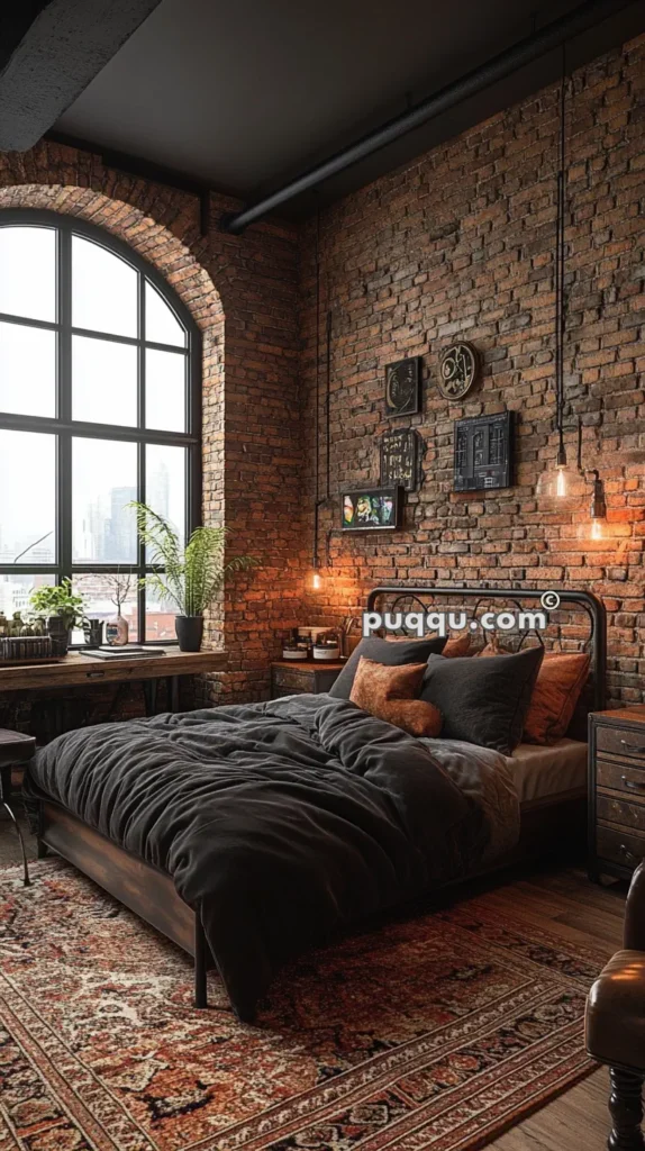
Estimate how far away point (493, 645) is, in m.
4.789
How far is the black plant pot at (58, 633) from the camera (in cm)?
524.6
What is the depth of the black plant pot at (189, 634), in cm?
592.6
